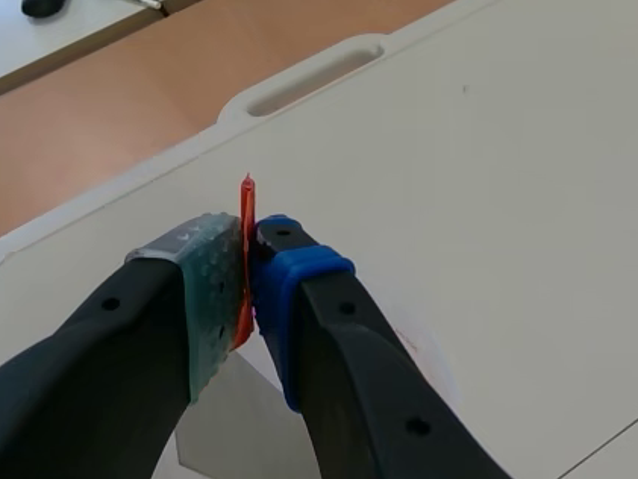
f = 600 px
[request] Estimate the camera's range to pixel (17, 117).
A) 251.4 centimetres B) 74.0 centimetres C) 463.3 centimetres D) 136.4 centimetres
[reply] B
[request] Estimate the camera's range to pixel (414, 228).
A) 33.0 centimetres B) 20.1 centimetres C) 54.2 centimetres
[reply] A
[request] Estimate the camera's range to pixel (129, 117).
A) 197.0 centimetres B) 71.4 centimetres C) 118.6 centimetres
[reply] B
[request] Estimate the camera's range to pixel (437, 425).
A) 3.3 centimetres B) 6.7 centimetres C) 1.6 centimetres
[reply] B
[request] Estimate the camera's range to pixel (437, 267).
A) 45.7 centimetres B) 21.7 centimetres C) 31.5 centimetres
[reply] C
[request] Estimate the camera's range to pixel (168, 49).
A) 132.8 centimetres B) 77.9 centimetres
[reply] B
